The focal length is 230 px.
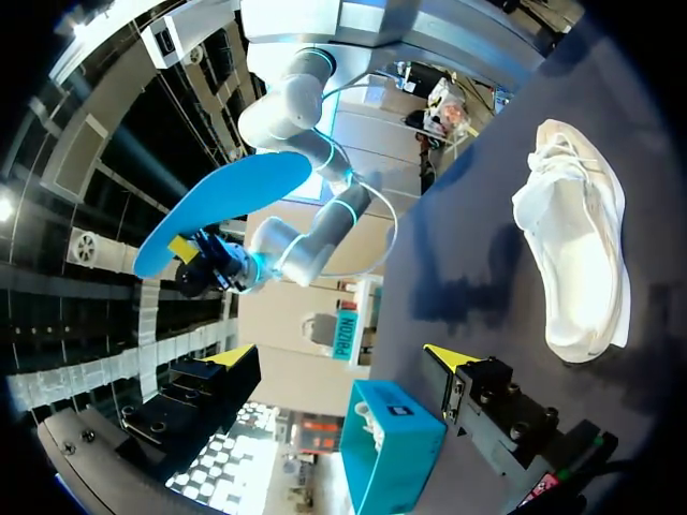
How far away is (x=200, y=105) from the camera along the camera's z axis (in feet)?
11.619

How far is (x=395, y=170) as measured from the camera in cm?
240.3

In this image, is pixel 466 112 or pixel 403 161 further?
pixel 403 161

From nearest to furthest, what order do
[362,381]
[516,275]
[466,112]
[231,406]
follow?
1. [231,406]
2. [516,275]
3. [362,381]
4. [466,112]

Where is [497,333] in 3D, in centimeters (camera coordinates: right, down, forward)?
(25.8, 11.6, 29.9)

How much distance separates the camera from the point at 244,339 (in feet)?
7.380

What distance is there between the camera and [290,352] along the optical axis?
2.296m

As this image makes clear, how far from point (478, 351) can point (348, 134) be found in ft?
8.460

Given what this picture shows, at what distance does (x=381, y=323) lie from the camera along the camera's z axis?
96.9 cm

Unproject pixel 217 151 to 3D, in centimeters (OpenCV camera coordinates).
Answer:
(-339.8, -304.2, 500.3)

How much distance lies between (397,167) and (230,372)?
2689 mm

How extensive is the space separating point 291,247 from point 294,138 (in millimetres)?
253

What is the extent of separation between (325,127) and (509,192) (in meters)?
1.753

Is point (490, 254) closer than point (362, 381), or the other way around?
point (490, 254)

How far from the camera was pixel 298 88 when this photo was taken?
0.350 metres

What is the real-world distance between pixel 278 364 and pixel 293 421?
192.6cm

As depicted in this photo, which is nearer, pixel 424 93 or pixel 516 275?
pixel 516 275

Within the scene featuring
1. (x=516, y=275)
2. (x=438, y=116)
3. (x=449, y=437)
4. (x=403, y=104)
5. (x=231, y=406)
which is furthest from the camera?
(x=403, y=104)

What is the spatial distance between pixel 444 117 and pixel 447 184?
6.037 ft

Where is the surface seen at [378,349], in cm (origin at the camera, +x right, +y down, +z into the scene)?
(16.0, 37.5, 92.8)

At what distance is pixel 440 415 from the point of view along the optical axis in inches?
14.69

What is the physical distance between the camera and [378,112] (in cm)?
247.7

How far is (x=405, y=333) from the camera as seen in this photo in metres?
0.694
